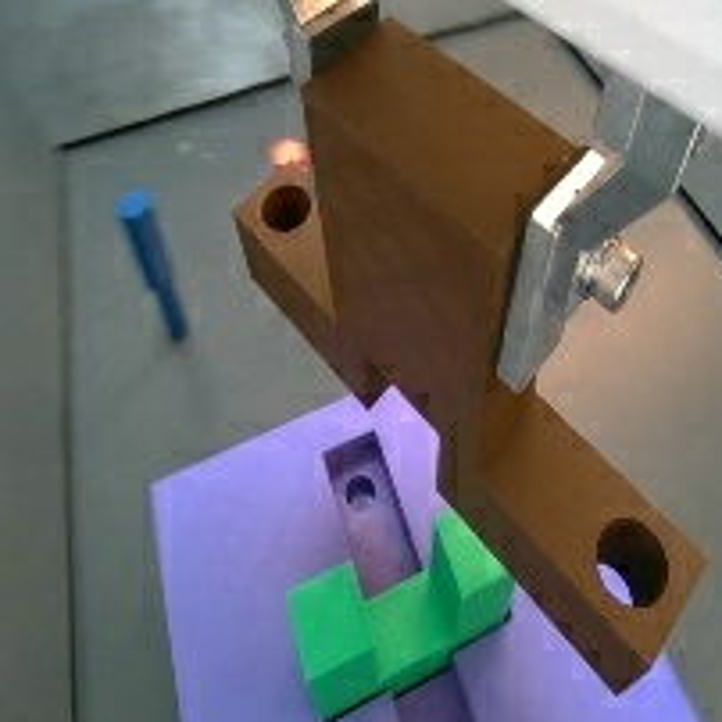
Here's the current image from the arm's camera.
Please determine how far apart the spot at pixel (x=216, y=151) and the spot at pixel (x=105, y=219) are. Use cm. 11.4
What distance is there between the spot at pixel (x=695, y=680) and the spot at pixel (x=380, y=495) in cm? 20.1
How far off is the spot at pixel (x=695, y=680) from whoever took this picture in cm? 31.2
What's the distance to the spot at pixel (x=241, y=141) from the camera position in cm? 56.7
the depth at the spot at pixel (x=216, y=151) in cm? 56.1
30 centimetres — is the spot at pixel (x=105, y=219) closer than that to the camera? No
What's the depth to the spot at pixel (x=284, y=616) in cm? 29.2
